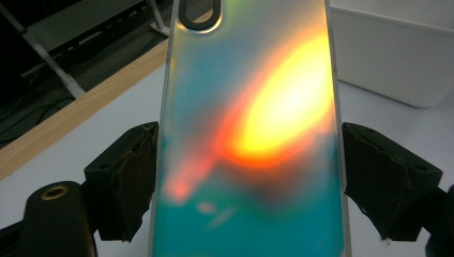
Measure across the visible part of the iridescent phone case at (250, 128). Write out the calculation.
Real size ≈ 6.4 cm
Endpoints: (161, 128), (337, 128)
Size in the image = 337 - 161 = 176 px
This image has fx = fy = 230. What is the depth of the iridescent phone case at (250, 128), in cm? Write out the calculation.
Depth = focal length * real size / size in the image = 230 * 6.4 / 176 = 8.4 cm
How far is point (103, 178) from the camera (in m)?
0.067
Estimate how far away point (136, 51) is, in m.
1.667
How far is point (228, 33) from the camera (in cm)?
9.2
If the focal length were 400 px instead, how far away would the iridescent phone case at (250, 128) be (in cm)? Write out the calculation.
Depth = focal length * real size / size in the image = 400 * 6.4 / 176 = 14.5 cm
